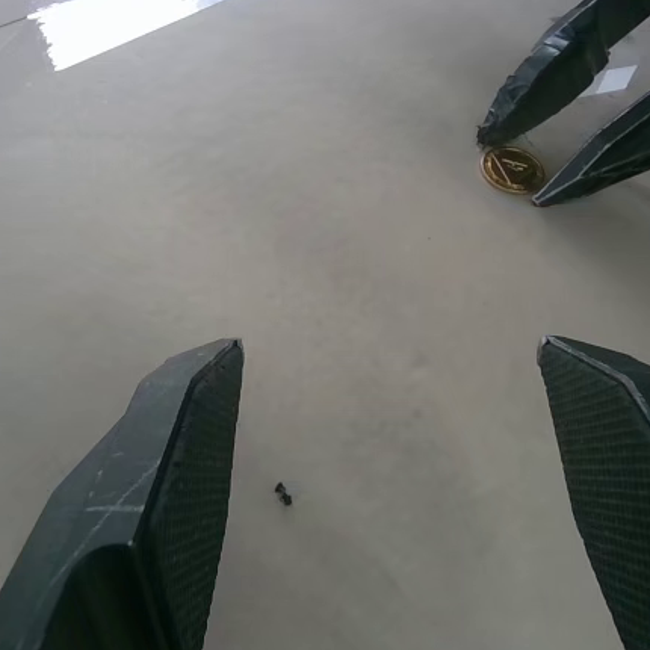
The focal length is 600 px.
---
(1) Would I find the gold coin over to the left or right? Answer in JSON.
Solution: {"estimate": "right"}
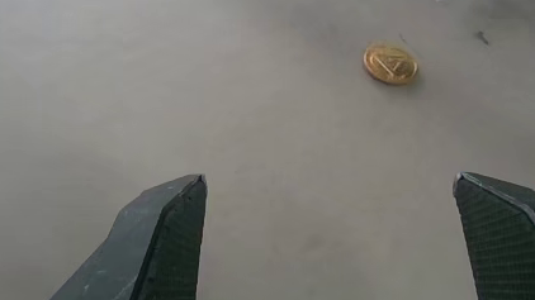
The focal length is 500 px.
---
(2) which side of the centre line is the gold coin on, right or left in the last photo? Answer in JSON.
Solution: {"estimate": "right"}
